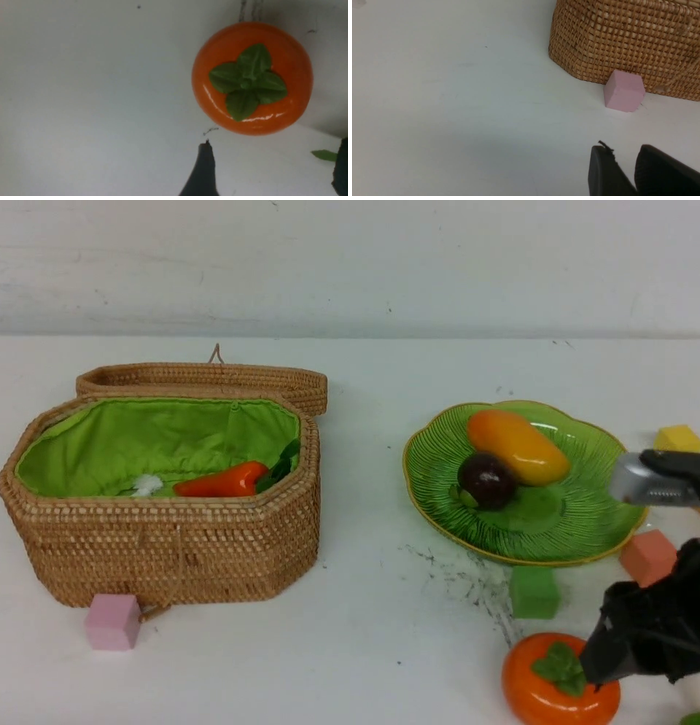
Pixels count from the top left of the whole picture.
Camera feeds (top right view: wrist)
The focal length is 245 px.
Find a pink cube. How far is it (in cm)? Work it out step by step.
Position in the image: (624, 91)
Edge pixels: (604, 86), (643, 96)
Apparent size = sqrt((643 - 604)^2 + (96 - 86)^2) = 40 px
Actual size ≈ 5.1 cm
Distance = focal length * actual size / apparent size = 245 * 5.1 / 40 = 31.2 cm
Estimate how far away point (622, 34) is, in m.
0.289
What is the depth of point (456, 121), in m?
0.253
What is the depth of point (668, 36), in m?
0.285
